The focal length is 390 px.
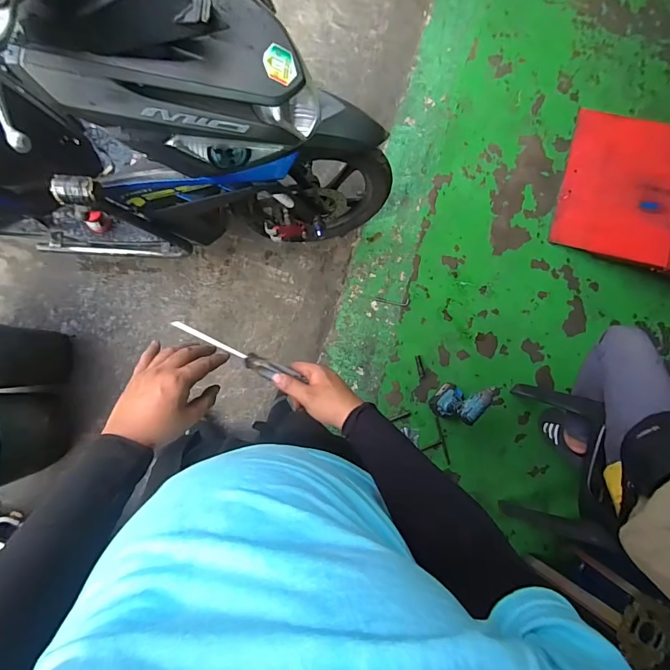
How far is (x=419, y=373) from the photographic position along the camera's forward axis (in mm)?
1373

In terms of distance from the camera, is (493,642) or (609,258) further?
(609,258)

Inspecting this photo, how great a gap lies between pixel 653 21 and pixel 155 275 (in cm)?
240.0

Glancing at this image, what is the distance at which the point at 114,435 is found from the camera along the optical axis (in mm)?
435

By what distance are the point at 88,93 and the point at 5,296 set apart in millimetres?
1198

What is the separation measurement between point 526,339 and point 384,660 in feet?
4.839

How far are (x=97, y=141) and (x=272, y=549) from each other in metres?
1.256

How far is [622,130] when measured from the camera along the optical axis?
155.1 centimetres

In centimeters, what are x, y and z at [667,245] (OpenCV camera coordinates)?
(123.6, -33.3, 133.8)

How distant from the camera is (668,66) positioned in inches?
63.99

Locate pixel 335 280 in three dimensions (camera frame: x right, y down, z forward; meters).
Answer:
(0.011, -0.195, 1.421)

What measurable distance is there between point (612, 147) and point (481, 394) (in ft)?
4.054

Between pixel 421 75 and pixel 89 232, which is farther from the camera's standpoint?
pixel 421 75

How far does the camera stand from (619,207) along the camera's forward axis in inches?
56.36

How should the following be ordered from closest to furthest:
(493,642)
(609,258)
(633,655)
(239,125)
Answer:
(493,642), (239,125), (633,655), (609,258)

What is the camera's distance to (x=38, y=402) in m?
1.306

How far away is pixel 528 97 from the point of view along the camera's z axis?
1488 millimetres

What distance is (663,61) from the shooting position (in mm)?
1623

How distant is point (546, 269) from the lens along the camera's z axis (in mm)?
1484

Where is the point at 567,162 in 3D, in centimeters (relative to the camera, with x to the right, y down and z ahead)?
(96.5, -71.2, 153.4)

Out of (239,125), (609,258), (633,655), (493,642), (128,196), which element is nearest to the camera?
(493,642)

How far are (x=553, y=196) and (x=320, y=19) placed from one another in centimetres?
114.2
